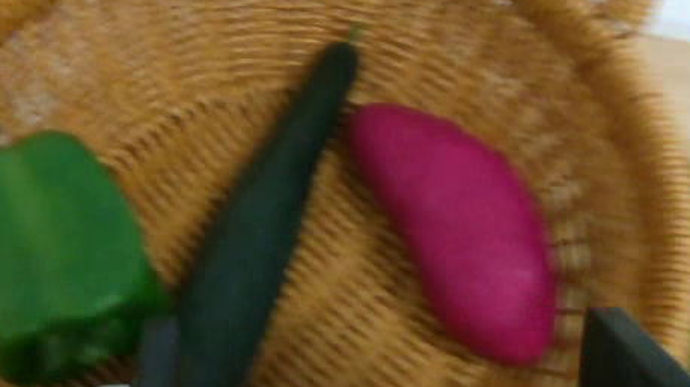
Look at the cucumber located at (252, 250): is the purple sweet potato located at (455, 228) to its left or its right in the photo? Right.
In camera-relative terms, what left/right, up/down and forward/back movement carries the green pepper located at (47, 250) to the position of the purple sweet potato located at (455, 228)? 133 millimetres right; 7 millimetres up; 13 millimetres forward.
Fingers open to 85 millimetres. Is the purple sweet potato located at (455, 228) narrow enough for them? Yes.
